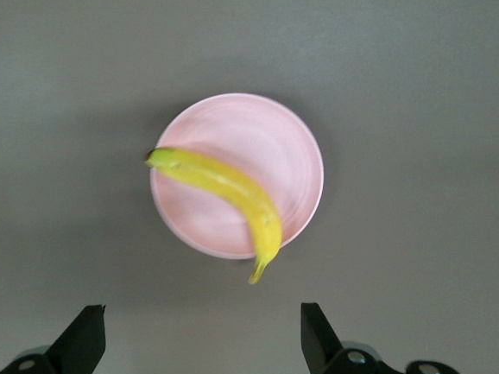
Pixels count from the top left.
the banana offset from fingertips along pointing direction: 21 cm
TCP lateral offset to the pink plate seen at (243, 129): 3 cm right
required lateral move for the banana: left
